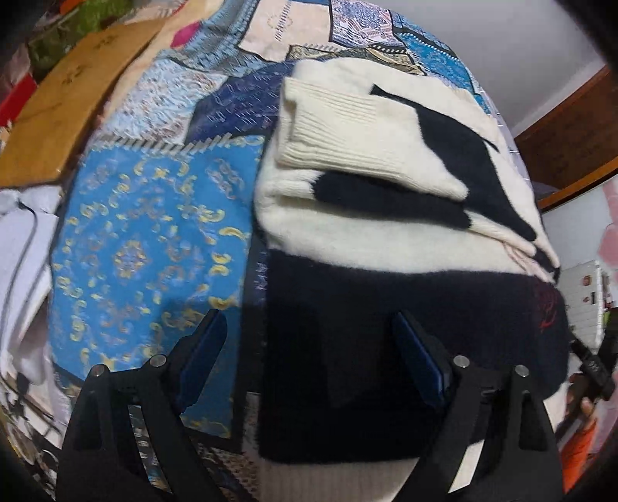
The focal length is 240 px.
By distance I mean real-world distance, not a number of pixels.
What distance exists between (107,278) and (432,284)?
0.705 ft

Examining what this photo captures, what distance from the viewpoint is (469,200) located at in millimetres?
136

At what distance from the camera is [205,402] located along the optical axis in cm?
10.0

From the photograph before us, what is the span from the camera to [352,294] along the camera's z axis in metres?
0.117

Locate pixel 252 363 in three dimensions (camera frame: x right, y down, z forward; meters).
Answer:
(-0.030, 0.060, 0.112)

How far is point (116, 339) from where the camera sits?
11.1 centimetres

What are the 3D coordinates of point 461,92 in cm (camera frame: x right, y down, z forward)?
(21.9, -22.6, 23.3)

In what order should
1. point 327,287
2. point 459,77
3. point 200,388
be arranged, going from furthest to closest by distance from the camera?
point 459,77
point 327,287
point 200,388

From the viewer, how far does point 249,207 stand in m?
0.148

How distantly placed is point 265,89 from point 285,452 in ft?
0.923

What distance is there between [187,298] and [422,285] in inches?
5.30

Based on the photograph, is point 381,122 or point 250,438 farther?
point 381,122

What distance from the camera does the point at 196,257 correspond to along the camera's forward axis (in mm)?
137

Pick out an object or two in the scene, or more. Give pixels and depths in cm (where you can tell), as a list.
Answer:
- patchwork cover [147, 247]: 14.1 cm
- wooden board [58, 108]
- ribbed cream cuff [340, 131]: 13.3 cm

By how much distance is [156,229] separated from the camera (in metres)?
0.147

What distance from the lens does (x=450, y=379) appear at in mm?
62

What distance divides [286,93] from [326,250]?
10.8 centimetres
